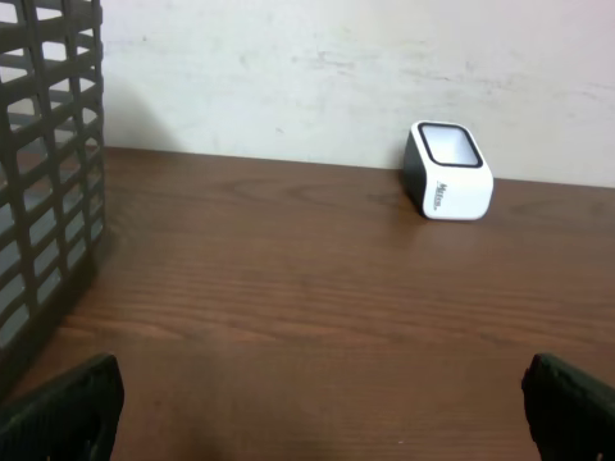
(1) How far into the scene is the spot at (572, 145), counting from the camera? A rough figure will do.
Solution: Roughly 62 cm.
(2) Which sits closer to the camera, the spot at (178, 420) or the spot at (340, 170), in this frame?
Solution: The spot at (178, 420).
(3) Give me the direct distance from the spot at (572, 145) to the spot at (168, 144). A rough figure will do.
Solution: Roughly 60 cm.
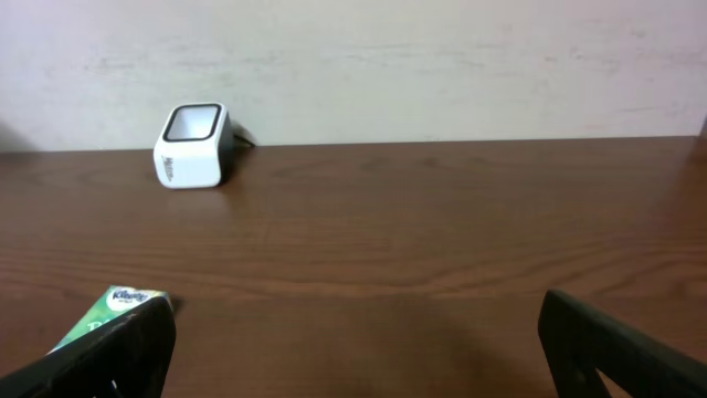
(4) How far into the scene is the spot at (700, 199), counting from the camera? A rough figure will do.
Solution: Roughly 42 cm.
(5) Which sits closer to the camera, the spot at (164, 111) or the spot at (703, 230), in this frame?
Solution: The spot at (703, 230).
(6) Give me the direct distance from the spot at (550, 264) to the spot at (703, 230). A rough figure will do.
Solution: Roughly 18 cm.
